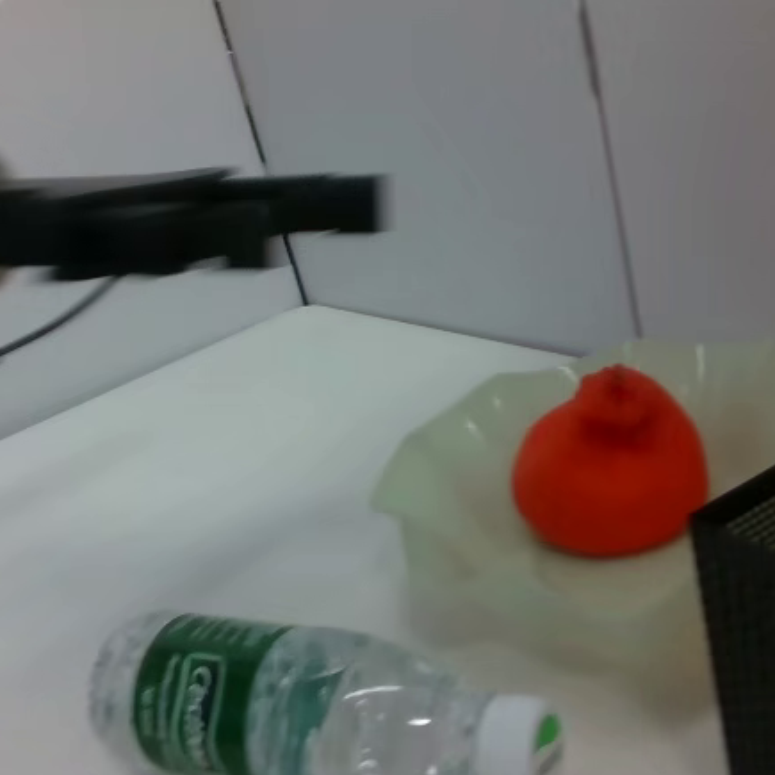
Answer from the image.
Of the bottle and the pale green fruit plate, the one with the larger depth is the pale green fruit plate.
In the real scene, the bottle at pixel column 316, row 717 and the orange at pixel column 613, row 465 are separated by 18.4 cm, point to point.
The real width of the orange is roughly 8.6 cm.
